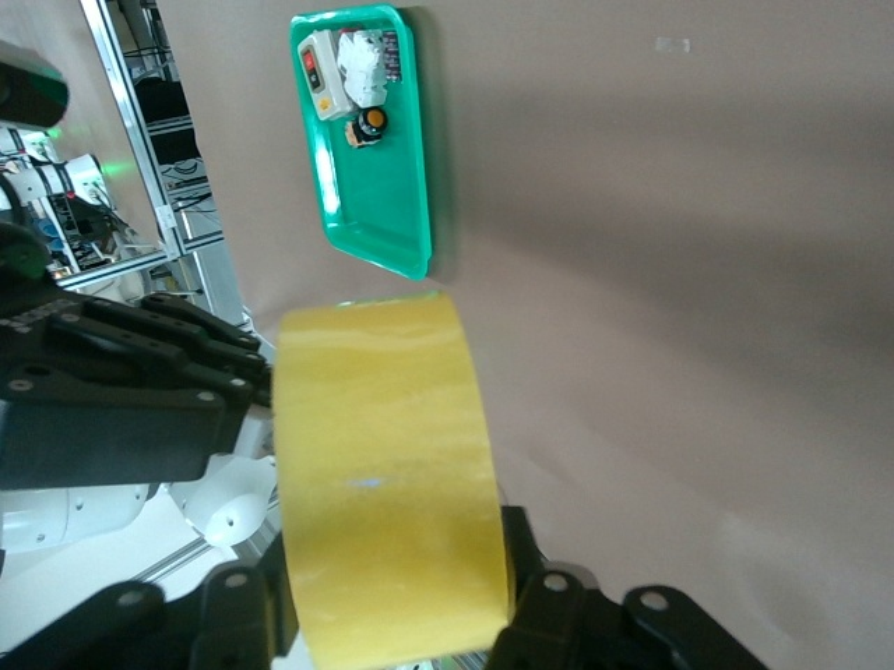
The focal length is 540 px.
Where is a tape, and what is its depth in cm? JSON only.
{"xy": [393, 531], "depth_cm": 11.5}
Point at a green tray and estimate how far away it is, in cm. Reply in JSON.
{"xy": [370, 187], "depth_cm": 80.0}
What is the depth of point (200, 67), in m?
1.10
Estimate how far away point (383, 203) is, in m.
0.79
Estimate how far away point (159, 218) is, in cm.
189.8
